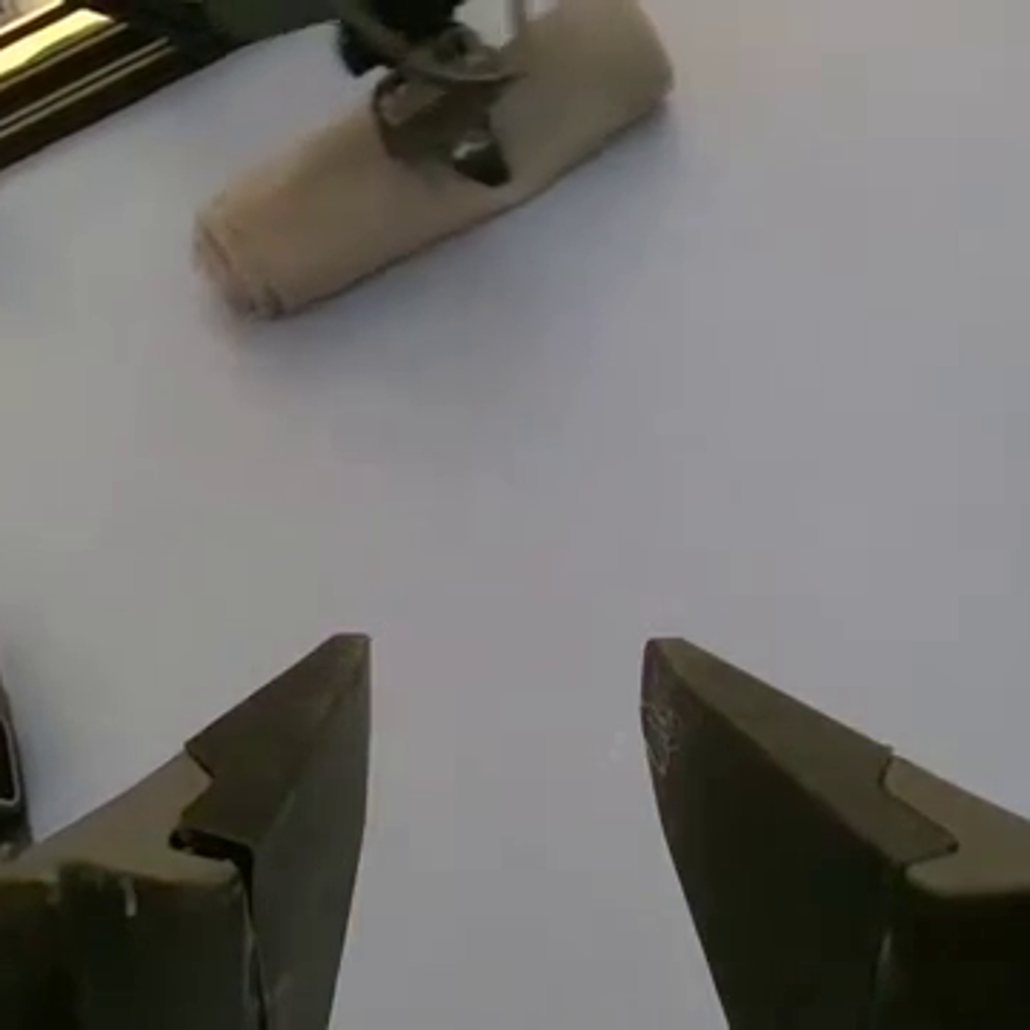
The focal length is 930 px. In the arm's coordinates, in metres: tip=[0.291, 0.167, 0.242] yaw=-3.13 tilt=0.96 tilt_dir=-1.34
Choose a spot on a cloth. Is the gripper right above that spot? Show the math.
Cloth: pixel (341, 210)
Spot straight below the gripper: (666, 957)
Offset right in the picture ≈ -0.114 m
Offset up in the picture ≈ 0.358 m
Picture right, in the arm's axes = (cos(yaw), sin(yaw)) = (cos(-3.13), sin(-3.13)) = (-1.000, -0.012)
Picture up, in the arm's axes = (-sin(yaw), cos(yaw)) = (0.012, -1.000)
Move = offset right * picture right + offset up * picture up = -0.114 * (-1.000, -0.012) + 0.358 * (0.012, -1.000) = (0.118, -0.357) m
New position = tip + move = (0.291, 0.167) + (0.118, -0.357) = (0.409, -0.190) m
Distance to move = sqrt(0.118^2 + (-0.357)^2) = 0.376 m
Lined up (within 0.02 m)? 0.376 >= 0.02, so no
